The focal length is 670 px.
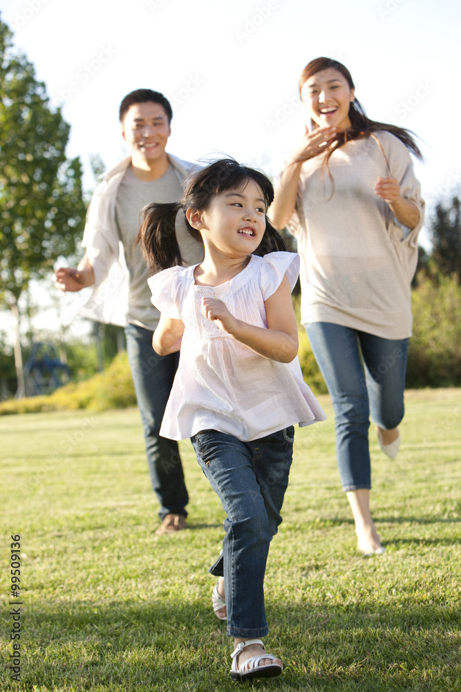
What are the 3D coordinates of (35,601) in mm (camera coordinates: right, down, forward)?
(-863, 1127, 2947)

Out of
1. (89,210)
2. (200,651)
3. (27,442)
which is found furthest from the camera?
(27,442)

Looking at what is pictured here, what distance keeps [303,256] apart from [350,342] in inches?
22.5

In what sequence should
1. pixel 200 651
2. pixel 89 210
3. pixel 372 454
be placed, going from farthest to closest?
1. pixel 372 454
2. pixel 89 210
3. pixel 200 651

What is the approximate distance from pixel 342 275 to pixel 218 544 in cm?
164

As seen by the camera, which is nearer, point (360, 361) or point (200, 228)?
point (200, 228)

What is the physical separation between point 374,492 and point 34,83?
63.9 ft

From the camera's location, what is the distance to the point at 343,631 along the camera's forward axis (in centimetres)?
233

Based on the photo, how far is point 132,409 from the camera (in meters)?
19.3

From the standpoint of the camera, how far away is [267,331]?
2201 mm

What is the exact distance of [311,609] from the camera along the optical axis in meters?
2.59

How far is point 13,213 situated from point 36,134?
2.60 m

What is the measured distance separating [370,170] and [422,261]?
2570 cm

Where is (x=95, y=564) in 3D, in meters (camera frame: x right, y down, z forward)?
(-0.71, 1.15, 3.52)

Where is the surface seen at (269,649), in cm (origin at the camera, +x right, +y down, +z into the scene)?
(13, 102, 225)

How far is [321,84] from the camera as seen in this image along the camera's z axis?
345cm

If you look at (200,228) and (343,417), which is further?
(343,417)

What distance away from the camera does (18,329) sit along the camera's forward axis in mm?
22297

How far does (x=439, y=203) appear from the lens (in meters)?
26.6

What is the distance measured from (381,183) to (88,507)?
3.40 meters

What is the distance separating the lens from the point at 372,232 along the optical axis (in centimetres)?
355

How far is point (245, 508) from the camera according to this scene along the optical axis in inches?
83.0

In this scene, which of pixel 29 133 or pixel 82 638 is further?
pixel 29 133
